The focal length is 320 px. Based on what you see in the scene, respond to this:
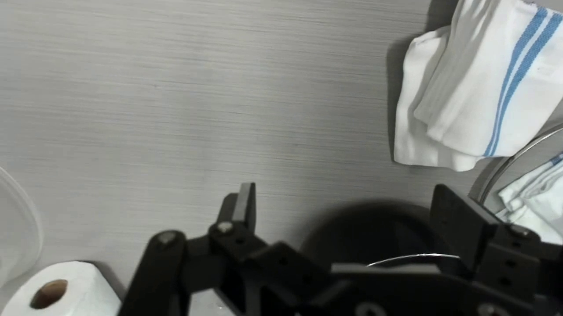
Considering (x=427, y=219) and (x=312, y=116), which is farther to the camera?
(x=427, y=219)

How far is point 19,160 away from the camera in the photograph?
0.370 m

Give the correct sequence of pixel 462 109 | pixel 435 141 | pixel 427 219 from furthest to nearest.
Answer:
pixel 427 219, pixel 435 141, pixel 462 109

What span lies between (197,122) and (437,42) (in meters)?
0.246

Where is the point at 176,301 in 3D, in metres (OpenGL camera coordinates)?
(-0.028, -0.037, -0.085)

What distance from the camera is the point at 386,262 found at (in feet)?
1.505

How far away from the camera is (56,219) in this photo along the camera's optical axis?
16.36 inches

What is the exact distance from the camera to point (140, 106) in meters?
0.341

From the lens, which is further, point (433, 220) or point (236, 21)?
point (236, 21)

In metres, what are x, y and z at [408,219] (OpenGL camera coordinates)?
(0.167, -0.080, -0.426)

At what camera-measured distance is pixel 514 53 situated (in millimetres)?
255

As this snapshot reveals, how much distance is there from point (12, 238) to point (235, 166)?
1.039 ft

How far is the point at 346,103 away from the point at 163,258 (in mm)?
282

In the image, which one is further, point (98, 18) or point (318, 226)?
point (318, 226)

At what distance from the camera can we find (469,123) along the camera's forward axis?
0.291 m

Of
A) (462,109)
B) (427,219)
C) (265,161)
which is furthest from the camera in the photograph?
(427,219)

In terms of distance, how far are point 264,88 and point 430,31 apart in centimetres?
16.4

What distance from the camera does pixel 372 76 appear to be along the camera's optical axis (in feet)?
1.083

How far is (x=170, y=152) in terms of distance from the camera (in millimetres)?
369

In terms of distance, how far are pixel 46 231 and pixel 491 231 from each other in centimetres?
49.7

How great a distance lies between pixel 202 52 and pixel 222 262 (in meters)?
0.252

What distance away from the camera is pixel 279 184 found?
0.396m

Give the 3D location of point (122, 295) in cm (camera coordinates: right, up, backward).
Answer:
(-24.3, -20.8, -49.1)
